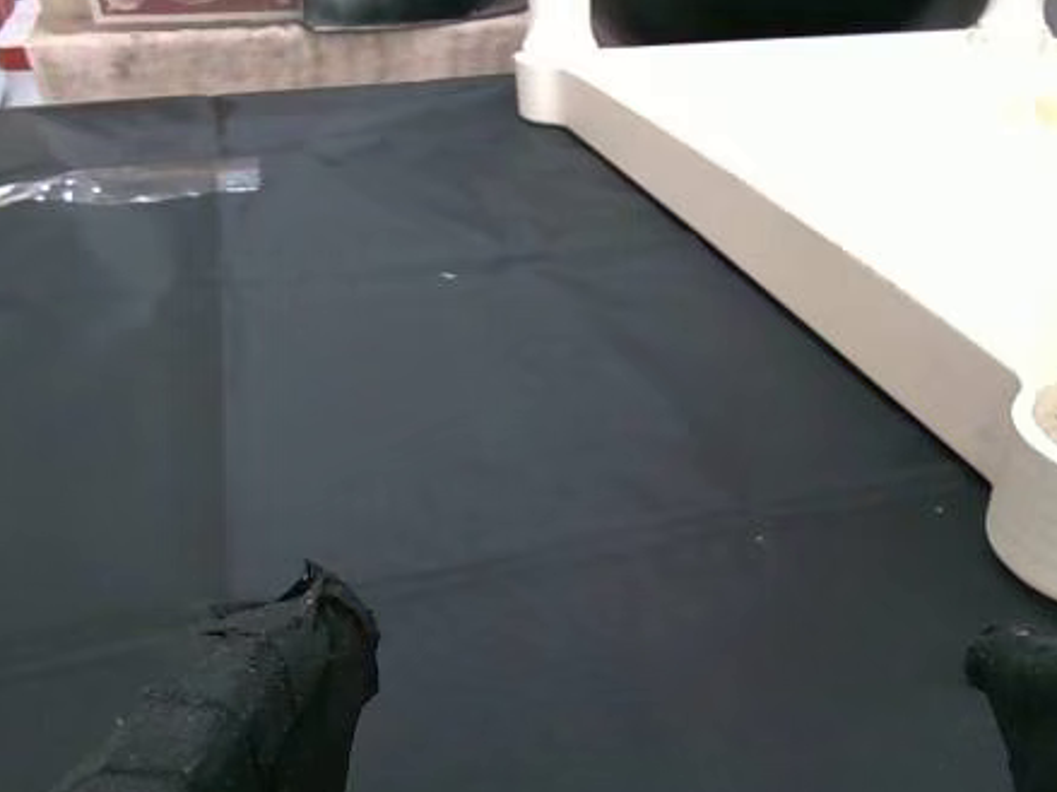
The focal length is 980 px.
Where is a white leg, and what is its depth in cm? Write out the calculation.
Pixel: (559, 32)
Edge pixels: (529, 28), (594, 36)
Span in pixels = √((594 - 529)² + (36 - 28)²) = 65 px
True span ≈ 4.2 cm
Depth = focal length × true span / span in pixels = 980 × 4.2 / 65 = 63.3 cm
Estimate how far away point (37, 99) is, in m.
0.92
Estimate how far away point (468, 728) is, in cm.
20.8
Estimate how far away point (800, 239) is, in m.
0.36
